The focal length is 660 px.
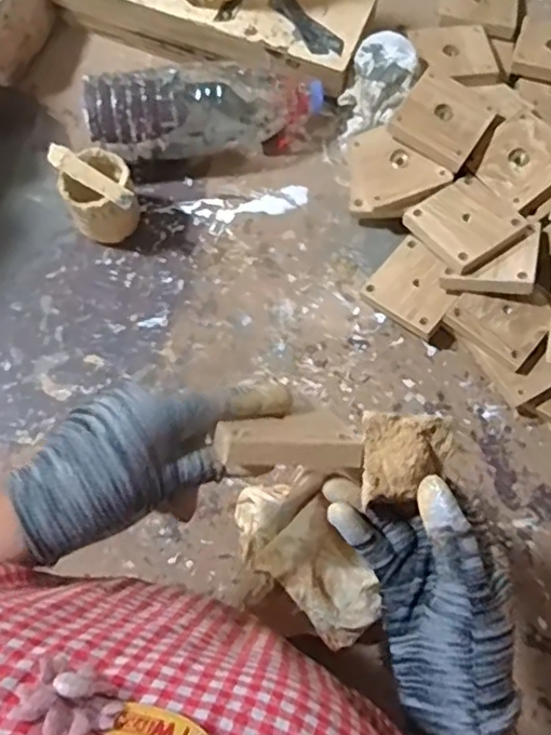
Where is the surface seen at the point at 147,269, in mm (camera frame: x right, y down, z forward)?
(-130, -99, 669)

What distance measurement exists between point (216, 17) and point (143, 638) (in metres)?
0.613

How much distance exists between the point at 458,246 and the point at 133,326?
0.320 meters

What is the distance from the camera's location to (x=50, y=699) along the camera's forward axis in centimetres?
22.2

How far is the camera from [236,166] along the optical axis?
2.343 ft

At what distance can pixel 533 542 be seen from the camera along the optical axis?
0.596 meters

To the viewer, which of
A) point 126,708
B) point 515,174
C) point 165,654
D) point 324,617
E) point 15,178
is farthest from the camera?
point 15,178

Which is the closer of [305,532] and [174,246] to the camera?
[305,532]

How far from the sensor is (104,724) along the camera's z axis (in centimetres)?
22.7

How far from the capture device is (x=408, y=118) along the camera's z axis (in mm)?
637

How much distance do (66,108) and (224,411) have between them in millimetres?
511

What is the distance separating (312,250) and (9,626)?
1.635 feet

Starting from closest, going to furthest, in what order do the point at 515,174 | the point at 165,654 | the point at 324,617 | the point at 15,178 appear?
the point at 165,654 < the point at 324,617 < the point at 515,174 < the point at 15,178

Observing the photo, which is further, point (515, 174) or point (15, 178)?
point (15, 178)

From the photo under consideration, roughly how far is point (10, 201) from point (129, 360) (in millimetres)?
223

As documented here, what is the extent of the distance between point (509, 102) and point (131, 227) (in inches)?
16.08

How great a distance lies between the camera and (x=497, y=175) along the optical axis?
2.096 ft

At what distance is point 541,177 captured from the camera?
0.628 meters

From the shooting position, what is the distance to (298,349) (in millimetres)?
643

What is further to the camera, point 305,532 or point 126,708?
point 305,532

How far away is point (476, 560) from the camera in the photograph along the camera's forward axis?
350 mm

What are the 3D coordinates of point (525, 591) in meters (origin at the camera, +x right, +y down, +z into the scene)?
(0.221, 0.198, 0.581)

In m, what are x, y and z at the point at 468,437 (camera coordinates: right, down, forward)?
(0.182, 0.066, 0.621)
